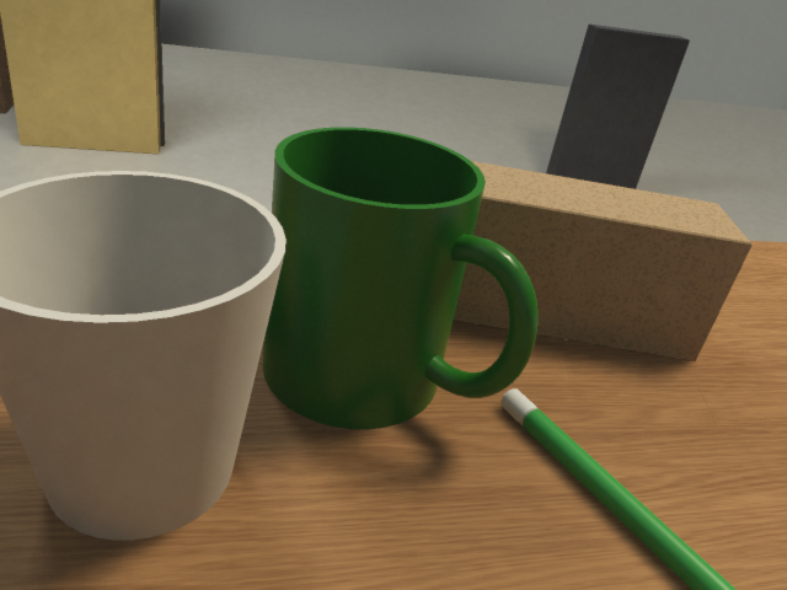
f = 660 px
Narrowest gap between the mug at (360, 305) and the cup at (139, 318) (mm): 15 millimetres
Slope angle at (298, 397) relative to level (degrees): 90 degrees
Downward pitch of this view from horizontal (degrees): 31 degrees
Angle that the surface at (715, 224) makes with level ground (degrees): 0 degrees
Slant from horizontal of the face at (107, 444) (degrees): 82 degrees
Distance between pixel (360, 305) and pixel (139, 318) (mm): 93 millimetres
